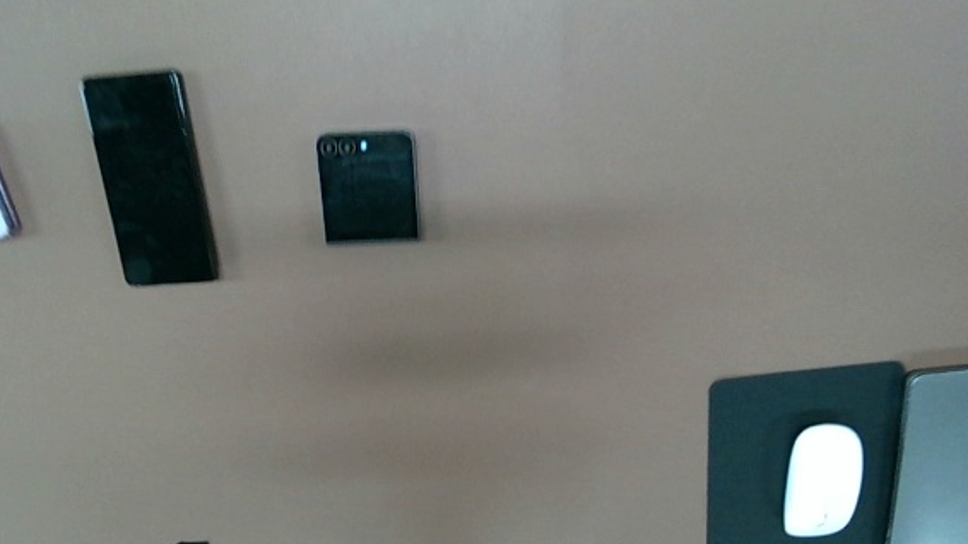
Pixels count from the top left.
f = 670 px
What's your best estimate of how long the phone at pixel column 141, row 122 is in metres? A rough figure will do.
0.15
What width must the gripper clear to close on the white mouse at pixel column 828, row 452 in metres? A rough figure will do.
0.06
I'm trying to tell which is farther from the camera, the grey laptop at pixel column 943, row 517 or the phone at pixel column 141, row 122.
grey laptop
